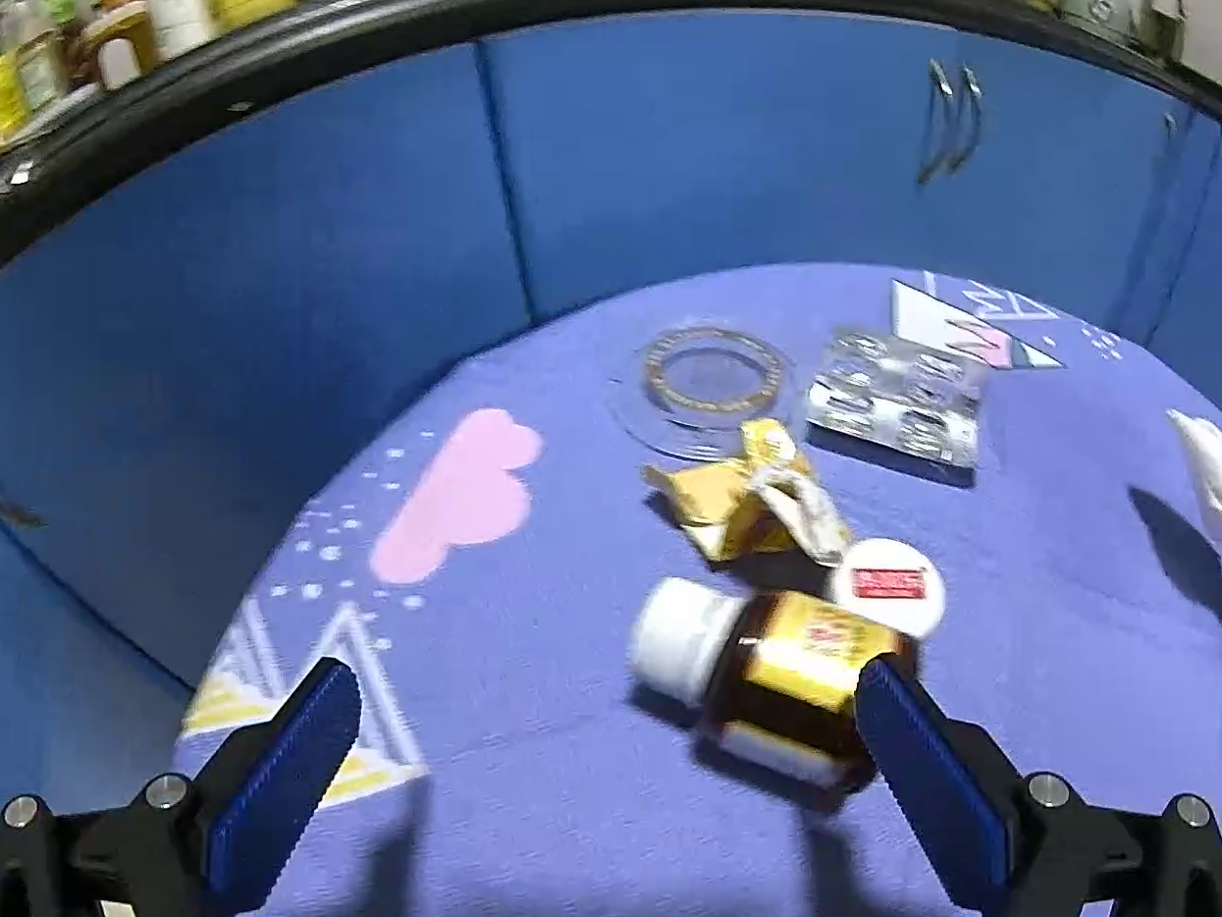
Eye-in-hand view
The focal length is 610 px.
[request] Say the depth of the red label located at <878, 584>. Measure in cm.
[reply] I'd say 17.3 centimeters.
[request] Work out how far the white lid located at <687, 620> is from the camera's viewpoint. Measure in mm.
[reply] It's about 143 millimeters away.
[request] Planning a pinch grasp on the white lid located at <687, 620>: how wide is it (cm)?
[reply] About 2.1 centimeters across.
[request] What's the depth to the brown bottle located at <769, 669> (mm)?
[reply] Close to 129 millimeters.
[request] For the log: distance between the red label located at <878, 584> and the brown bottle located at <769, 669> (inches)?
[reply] Approximately 2.6 inches.
